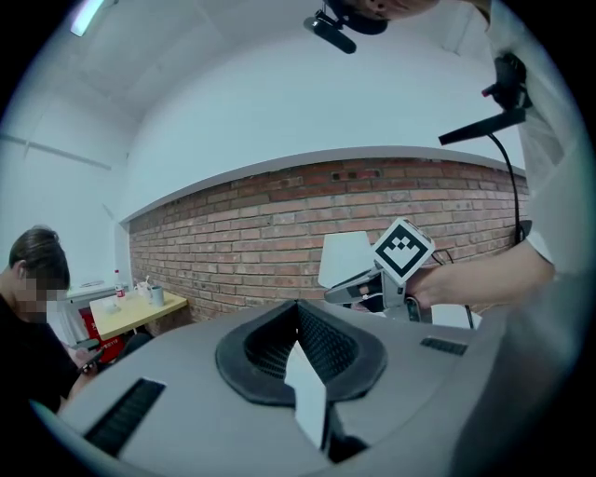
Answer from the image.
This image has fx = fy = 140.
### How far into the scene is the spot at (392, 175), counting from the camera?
21.5 in

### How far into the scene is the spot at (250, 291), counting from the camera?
26.8 in

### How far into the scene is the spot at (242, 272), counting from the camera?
27.4 in

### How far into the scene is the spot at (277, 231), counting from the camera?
26.1 in

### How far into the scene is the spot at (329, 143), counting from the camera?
18.8 in

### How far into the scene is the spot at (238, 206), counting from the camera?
28.3 in

